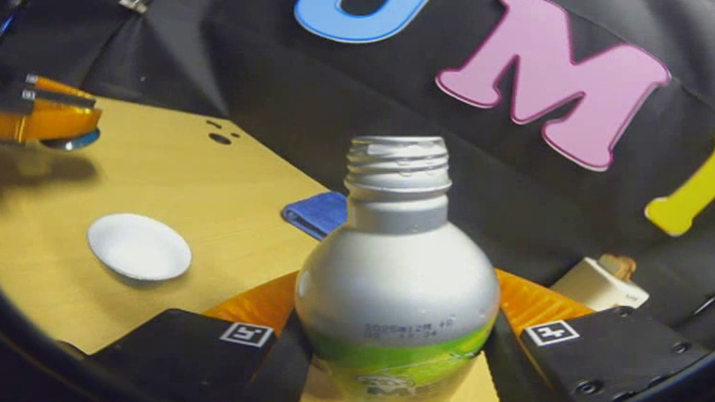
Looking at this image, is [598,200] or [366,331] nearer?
[366,331]

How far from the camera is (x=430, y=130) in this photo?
54.5 cm

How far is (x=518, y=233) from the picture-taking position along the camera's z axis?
1.676ft

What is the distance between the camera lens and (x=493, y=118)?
48.2cm

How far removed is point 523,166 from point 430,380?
48.9 centimetres

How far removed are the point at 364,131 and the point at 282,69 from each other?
0.893 ft

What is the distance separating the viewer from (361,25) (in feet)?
1.795

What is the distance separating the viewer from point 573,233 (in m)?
0.457

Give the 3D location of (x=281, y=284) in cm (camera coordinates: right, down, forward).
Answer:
(-3.3, 4.1, 12.6)

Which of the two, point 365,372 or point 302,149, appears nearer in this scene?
point 365,372

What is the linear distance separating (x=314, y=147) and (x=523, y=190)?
442mm

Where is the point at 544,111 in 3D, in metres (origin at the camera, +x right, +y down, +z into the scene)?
(0.314, -0.168, 0.435)

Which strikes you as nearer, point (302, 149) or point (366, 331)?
point (366, 331)

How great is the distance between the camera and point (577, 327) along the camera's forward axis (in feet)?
0.225

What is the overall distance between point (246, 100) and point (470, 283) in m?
0.776

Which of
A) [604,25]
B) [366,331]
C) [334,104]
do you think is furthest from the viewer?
[334,104]

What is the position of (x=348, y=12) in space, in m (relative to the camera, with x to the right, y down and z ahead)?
(-0.030, -0.452, 0.550)

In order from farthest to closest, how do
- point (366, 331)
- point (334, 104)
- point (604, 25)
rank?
point (334, 104) → point (604, 25) → point (366, 331)

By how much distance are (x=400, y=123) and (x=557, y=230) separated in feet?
1.230

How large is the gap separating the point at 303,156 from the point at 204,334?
2.105 feet

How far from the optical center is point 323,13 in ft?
1.877

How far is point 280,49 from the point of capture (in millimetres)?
640

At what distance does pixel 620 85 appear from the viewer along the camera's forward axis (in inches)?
13.80
